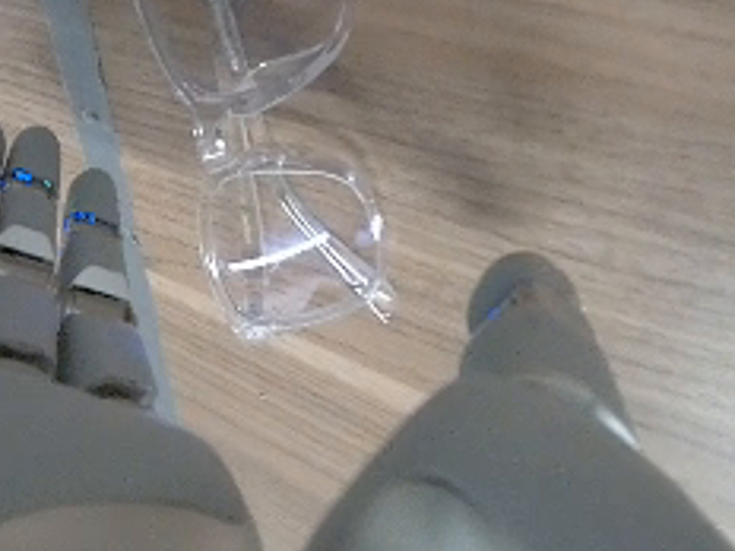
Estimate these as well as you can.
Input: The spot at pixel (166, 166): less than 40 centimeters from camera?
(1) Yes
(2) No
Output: 1
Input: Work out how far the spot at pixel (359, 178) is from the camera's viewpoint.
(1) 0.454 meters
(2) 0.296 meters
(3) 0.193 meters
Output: 3
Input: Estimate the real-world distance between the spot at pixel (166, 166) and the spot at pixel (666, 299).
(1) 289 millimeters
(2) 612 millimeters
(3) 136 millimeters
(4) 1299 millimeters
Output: 3
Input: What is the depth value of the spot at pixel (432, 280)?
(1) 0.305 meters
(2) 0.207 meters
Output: 2
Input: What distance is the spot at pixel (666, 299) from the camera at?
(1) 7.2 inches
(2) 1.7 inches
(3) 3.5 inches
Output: 1
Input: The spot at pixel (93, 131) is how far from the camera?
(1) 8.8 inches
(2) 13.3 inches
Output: 1
